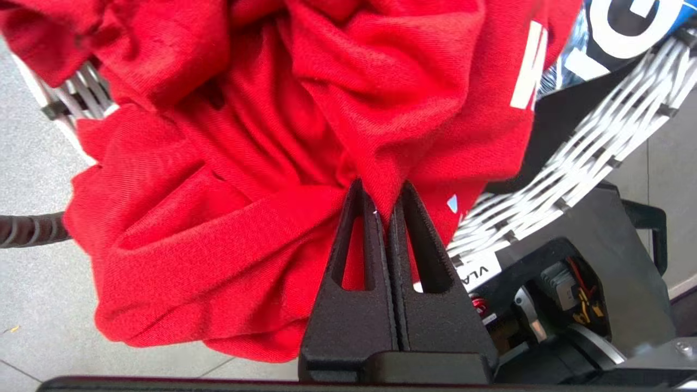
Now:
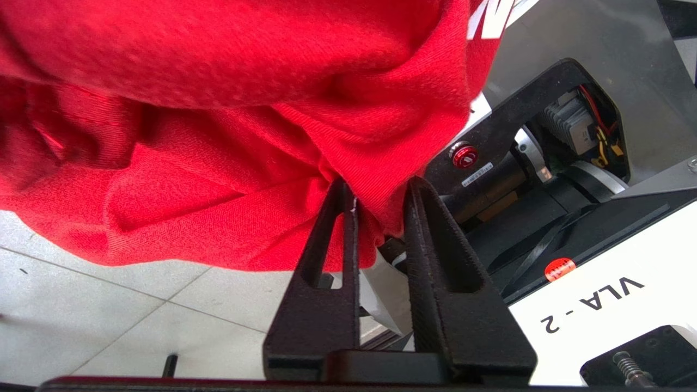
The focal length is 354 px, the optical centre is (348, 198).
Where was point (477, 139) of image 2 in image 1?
[486, 292]
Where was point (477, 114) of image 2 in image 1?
[490, 272]
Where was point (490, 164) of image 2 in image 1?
[494, 315]
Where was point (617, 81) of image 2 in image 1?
[598, 256]
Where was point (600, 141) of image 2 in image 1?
[582, 301]
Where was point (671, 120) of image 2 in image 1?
[641, 291]
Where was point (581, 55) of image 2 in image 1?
[570, 234]
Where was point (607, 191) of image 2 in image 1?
[607, 358]
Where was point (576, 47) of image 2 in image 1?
[567, 228]
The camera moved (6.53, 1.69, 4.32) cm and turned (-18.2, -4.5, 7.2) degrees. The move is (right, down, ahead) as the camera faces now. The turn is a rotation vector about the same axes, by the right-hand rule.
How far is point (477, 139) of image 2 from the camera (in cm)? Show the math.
Match in image 1: (486, 292)
Lens distortion: small
With the camera's turn undone = (486, 292) rotated by (18.2, 4.5, -7.2) degrees = (519, 159)
Shift in x = 519 - 477 = 42 px
Pixels from centre = 519 - 348 = 171 px
Depth = (focal length * move right - pixels from centre * move ahead) / shift = (354 * 6.53 - 171 * 4.32) / 42 = (2311.62 - 738.72) / 42 = 1572.9 / 42 = 37.5 cm
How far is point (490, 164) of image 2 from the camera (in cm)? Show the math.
Match in image 1: (494, 315)
Lens distortion: small
With the camera's turn undone = (494, 315) rotated by (18.2, 4.5, -7.2) degrees = (527, 180)
Shift in x = 527 - 490 = 37 px
Pixels from centre = 527 - 348 = 179 px
Depth = (focal length * move right - pixels from centre * move ahead) / shift = (354 * 6.53 - 179 * 4.32) / 37 = (2311.62 - 773.28) / 37 = 1538.34 / 37 = 41.6 cm
